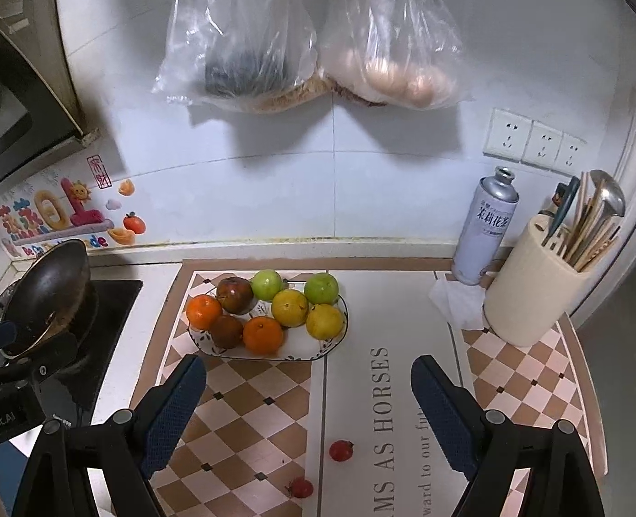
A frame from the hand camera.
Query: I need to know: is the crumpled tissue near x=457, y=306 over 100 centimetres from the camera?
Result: No.
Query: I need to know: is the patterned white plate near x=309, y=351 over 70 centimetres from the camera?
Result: No.
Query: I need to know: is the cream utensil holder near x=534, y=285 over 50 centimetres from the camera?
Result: No.
